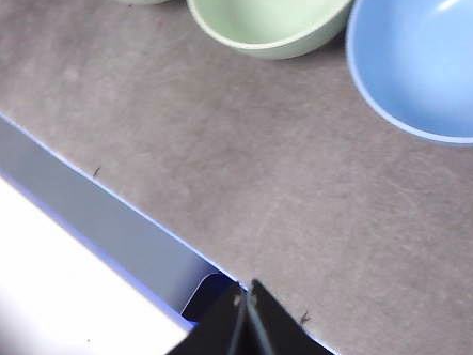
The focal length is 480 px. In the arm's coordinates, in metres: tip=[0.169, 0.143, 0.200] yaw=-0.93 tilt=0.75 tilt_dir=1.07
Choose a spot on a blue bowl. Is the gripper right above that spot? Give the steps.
Blue bowl: at (464, 31)
Going straight down, the gripper lands at: (352, 326)
Gap right in the picture ≈ 0.086 m
Gap up in the picture ≈ 0.189 m
Picture right, in the arm's axes = (cos(yaw), sin(yaw)) = (cos(-0.93), sin(-0.93)) = (0.598, -0.802)
Picture up, in the arm's axes = (-sin(yaw), cos(yaw)) = (0.802, 0.598)
Move = gap right × picture right + gap up × picture up = 0.086 × (0.598, -0.802) + 0.189 × (0.802, 0.598) = (0.203, 0.044) m
Target = tip + move = (0.169, 0.143) + (0.203, 0.044) = (0.372, 0.187) m
Length of the move = √(0.203² + 0.044²) = 0.208 m
Lined up (within 0.02 m)? 0.208 ≥ 0.02, so no
